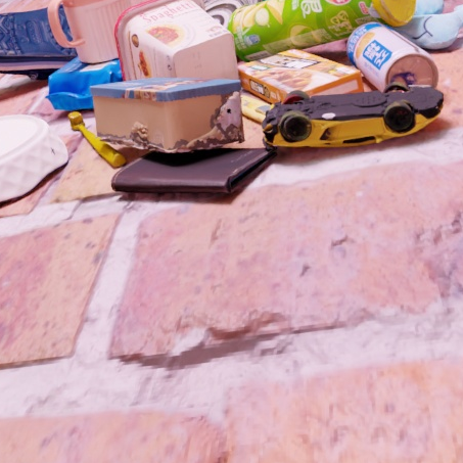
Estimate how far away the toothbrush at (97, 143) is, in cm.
100.5
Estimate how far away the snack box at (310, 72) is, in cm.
98.0
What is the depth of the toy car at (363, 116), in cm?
81.0
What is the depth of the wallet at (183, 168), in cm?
83.4
